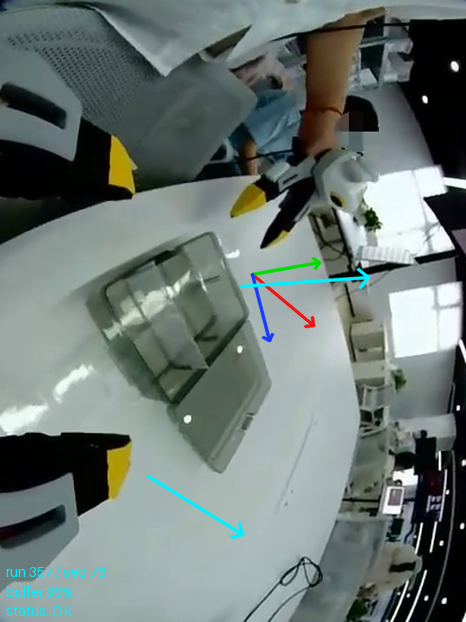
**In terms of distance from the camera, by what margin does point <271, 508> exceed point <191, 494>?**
About 12.4 centimeters

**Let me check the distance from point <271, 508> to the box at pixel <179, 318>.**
About 41.3 centimeters

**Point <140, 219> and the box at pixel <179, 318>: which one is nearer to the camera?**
The box at pixel <179, 318>

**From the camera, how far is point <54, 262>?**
About 17.5 centimeters

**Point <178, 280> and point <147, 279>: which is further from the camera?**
Point <178, 280>

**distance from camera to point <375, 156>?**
About 355.3 centimeters

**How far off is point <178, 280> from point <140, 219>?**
About 8.5 centimeters

